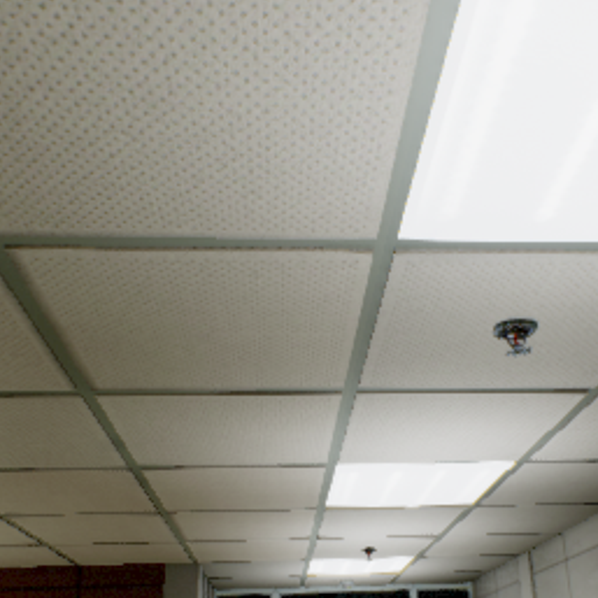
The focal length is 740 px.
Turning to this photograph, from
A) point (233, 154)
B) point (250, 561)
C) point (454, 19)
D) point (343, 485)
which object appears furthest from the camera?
point (250, 561)

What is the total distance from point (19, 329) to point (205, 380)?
67cm

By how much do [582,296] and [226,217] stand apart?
1.11 meters

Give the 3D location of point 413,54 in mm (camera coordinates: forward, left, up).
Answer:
(1474, -213, 423)

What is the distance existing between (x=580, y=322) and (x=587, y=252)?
42cm

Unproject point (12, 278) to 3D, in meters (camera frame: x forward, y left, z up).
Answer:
(2.15, 0.78, 0.03)

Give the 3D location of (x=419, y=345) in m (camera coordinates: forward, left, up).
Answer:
(2.53, -0.41, -0.17)

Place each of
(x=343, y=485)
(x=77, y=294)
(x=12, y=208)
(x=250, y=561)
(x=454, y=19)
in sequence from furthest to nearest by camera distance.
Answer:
(x=250, y=561) → (x=343, y=485) → (x=77, y=294) → (x=12, y=208) → (x=454, y=19)

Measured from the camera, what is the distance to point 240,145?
168cm

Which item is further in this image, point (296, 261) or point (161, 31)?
point (296, 261)

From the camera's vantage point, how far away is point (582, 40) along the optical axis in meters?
1.45

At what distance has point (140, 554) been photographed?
590 cm

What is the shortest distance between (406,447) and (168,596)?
3.62 metres

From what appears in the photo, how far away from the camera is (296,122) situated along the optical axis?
1620 millimetres

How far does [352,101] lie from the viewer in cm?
157

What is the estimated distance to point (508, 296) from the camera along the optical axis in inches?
88.6

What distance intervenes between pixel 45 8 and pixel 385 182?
0.76 m

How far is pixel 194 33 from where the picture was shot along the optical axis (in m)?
1.43

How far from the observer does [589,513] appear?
4.94 metres

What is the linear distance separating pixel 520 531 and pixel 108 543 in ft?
10.4

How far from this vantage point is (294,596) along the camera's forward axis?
316 inches

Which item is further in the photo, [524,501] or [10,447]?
[524,501]

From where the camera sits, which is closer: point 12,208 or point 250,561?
point 12,208
